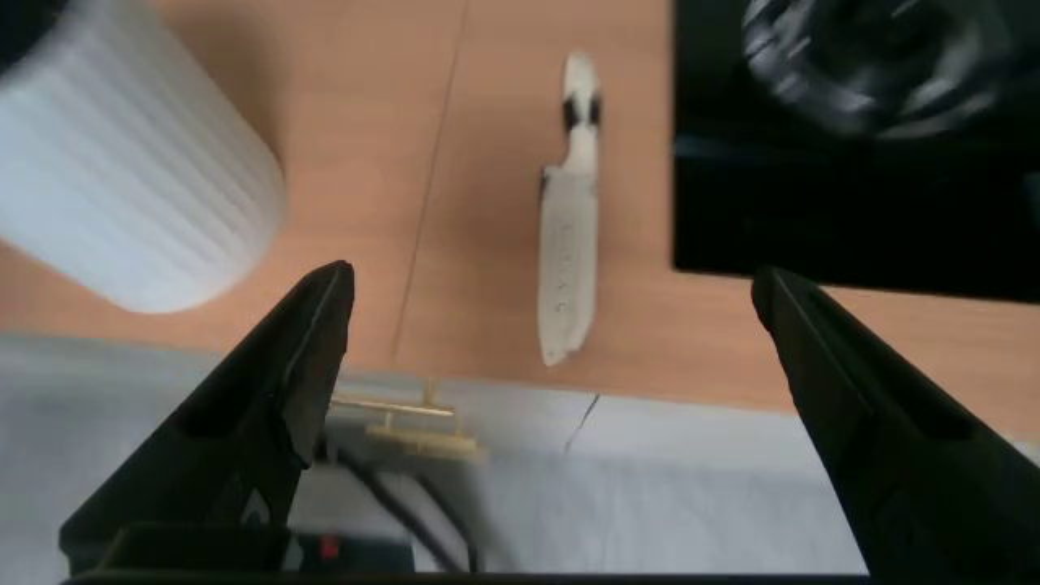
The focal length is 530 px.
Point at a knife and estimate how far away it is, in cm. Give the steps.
Location: (566, 242)
Opposite edges: (539, 209), (596, 210)
Size in the image = √((596 - 539)² + (210 - 209)²) = 57 px
Actual size ≈ 4.3 cm
Depth = focal length · actual size / size in the image = 530 · 4.3 / 57 = 40.0 cm
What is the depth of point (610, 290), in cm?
39.7
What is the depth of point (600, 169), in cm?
42.9
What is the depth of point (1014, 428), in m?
0.374
